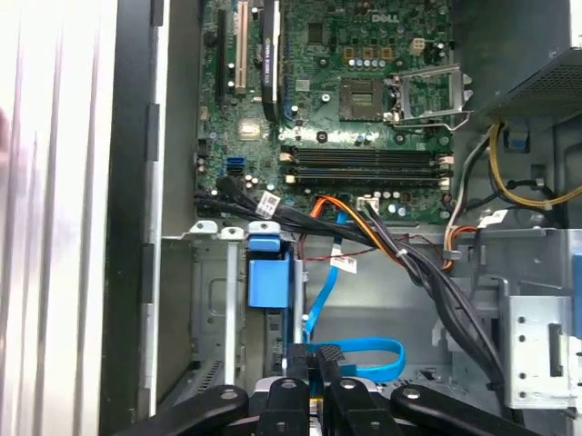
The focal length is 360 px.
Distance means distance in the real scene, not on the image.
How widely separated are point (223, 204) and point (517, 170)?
29.0 cm

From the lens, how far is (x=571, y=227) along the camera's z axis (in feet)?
1.078

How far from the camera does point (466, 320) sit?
24.8 cm

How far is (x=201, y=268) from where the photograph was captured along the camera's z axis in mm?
356

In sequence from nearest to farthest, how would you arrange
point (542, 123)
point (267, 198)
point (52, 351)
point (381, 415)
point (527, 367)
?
point (381, 415) < point (527, 367) < point (267, 198) < point (542, 123) < point (52, 351)

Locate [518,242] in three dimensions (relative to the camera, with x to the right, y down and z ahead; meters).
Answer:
(0.154, 0.013, 0.240)

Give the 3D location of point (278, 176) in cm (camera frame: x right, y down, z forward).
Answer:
(-1.0, -4.3, 34.4)

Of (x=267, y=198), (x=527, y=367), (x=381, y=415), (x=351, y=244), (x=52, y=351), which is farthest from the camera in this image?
(x=52, y=351)

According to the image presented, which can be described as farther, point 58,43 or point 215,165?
point 58,43

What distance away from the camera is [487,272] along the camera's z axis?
0.909 ft

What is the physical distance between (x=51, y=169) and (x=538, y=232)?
0.427 m

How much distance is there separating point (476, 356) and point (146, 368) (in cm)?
20.0

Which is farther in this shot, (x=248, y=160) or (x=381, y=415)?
(x=248, y=160)

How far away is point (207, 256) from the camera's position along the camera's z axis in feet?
1.168

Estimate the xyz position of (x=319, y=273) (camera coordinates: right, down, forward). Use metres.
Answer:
(0.030, 0.051, 0.356)

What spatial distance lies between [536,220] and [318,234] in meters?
0.226

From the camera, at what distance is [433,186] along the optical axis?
0.343 metres

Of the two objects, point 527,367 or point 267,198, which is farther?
point 267,198

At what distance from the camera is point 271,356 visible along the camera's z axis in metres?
0.204

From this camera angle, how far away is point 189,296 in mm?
343

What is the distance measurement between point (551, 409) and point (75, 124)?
0.456m

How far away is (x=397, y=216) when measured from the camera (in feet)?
1.117

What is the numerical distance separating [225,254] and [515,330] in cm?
24.8
